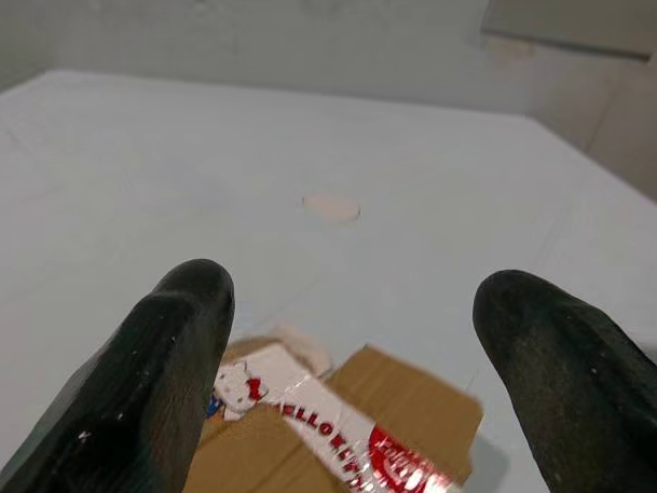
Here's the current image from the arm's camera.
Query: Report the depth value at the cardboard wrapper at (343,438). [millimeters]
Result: 181 millimeters.
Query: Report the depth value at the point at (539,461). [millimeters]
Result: 80 millimeters.
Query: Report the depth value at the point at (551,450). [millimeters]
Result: 75 millimeters.
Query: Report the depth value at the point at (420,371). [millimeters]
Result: 203 millimeters.
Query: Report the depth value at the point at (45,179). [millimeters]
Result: 364 millimeters.
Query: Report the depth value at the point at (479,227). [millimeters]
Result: 390 millimeters.
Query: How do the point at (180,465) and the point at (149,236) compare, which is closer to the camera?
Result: The point at (180,465).
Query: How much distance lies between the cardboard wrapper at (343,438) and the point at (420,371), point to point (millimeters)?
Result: 48 millimeters.
